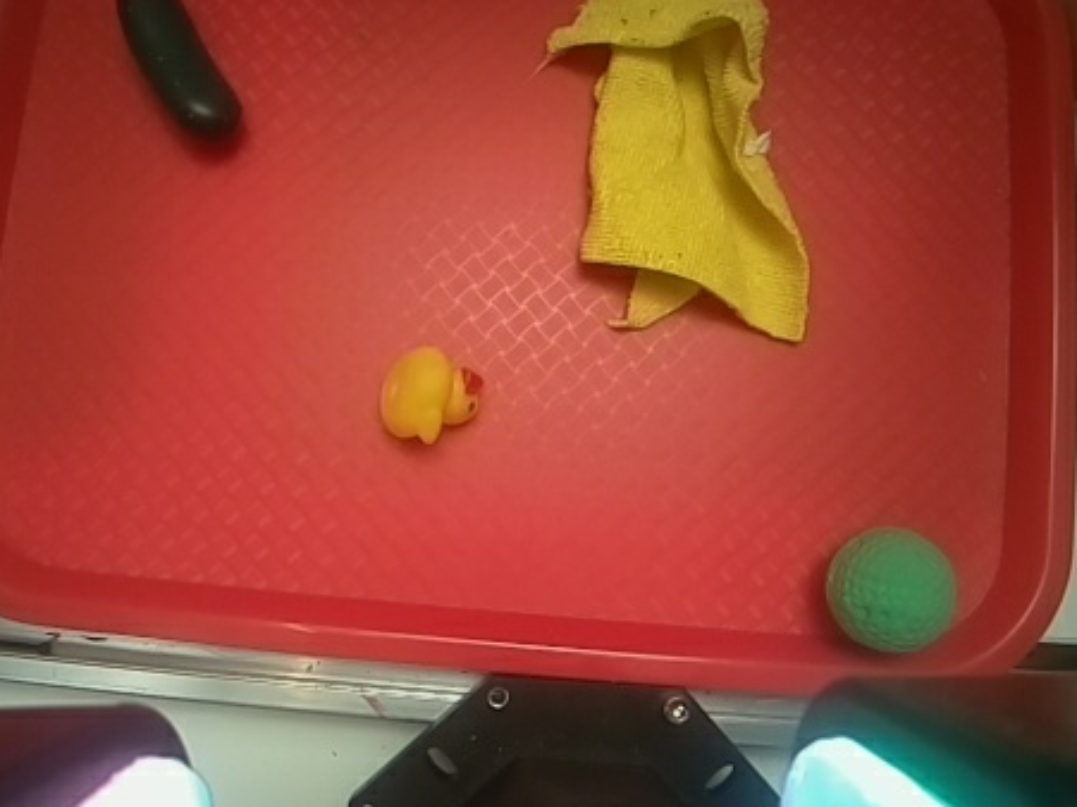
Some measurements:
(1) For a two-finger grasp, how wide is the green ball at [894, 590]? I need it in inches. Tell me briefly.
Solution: The width across the green ball at [894, 590] works out to 1.7 in.
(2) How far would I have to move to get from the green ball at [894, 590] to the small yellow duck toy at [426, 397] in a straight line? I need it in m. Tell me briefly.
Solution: Straight-line distance, the green ball at [894, 590] to the small yellow duck toy at [426, 397]: 0.168 m.
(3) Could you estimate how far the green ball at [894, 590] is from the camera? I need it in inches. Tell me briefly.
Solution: The green ball at [894, 590] sits 10.0 in from the camera.
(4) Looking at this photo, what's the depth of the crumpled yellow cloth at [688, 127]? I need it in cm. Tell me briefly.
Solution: Along the camera's viewing axis, the crumpled yellow cloth at [688, 127] is 28.2 cm out.
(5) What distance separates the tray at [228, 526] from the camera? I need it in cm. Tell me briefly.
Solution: Along the camera's viewing axis, the tray at [228, 526] is 28.2 cm out.
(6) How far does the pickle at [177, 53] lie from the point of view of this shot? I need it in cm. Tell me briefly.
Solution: The pickle at [177, 53] is at a depth of 27.2 cm.
